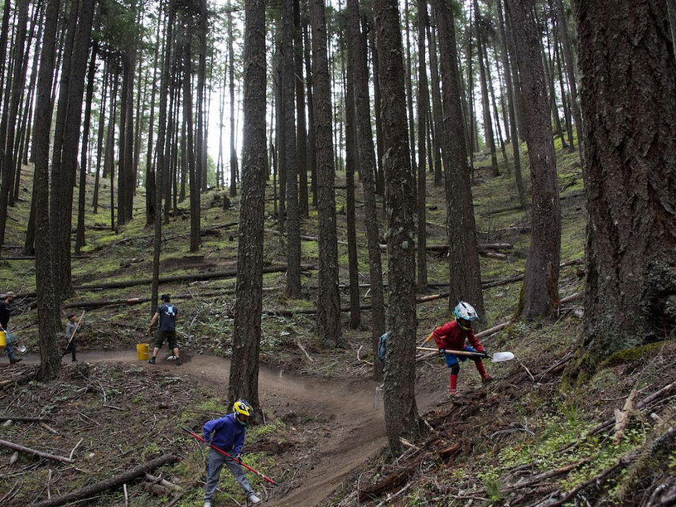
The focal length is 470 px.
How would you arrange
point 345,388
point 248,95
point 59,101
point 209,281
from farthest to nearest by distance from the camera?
point 209,281 → point 59,101 → point 345,388 → point 248,95

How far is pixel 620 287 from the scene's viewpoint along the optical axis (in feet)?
14.4

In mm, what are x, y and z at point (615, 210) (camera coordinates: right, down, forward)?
(2545, -398, 4461)

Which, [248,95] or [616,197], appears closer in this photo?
[616,197]

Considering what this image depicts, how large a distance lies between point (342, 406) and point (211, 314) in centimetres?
728

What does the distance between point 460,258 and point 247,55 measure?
24.1 ft

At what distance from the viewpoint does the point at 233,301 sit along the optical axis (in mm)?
16454

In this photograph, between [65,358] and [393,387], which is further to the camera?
[65,358]

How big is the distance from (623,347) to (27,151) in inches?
1770

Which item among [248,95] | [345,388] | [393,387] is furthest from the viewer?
[345,388]

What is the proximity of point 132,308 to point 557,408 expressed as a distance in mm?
15502

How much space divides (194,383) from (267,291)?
6.70m

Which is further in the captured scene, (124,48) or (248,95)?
(124,48)

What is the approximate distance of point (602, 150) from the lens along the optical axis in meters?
4.56

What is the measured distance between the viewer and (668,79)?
172 inches

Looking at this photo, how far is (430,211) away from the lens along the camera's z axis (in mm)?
30677

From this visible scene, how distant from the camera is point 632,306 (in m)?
4.34

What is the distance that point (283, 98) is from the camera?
2116cm

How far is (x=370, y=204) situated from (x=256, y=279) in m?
3.44

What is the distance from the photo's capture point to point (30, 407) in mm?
9129

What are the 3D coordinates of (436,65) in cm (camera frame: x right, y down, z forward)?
(430, -821, 2086)

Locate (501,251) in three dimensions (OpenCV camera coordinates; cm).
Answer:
(744, -8, 2181)

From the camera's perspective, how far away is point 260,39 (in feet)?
30.1
